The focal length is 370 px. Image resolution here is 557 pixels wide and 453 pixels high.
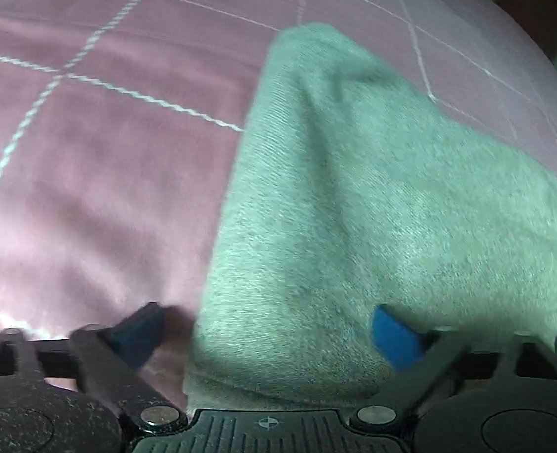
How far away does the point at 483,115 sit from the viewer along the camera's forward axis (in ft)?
1.04

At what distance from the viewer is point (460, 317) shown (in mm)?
163

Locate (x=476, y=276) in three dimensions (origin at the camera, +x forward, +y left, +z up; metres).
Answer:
(0.180, -0.109, -0.028)

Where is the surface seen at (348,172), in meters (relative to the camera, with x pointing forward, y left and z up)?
(0.179, -0.035, 0.026)

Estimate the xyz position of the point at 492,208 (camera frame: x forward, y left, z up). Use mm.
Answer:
(216, -143, 11)

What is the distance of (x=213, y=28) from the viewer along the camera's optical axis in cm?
22.8

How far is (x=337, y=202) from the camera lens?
0.545 ft

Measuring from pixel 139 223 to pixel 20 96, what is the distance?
110 mm

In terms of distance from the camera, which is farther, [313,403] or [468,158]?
[468,158]

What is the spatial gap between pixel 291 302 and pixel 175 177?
8.6 cm

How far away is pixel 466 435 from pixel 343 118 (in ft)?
0.58

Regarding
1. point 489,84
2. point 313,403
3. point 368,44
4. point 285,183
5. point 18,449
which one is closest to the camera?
point 18,449

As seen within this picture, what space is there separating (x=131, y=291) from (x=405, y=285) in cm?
12.0

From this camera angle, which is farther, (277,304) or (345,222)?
(345,222)

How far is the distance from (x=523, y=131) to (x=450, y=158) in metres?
0.22

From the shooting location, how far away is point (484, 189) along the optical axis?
222 millimetres

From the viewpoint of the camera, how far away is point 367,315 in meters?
0.14

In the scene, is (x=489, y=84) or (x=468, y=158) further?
(x=489, y=84)

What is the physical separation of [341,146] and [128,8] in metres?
0.18

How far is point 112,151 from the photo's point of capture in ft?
0.55

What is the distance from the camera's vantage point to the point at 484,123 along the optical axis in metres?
0.31

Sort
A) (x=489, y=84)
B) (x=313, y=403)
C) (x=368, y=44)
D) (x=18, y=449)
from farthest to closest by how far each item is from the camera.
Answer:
(x=489, y=84)
(x=368, y=44)
(x=313, y=403)
(x=18, y=449)

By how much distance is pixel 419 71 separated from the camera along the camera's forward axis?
0.30m
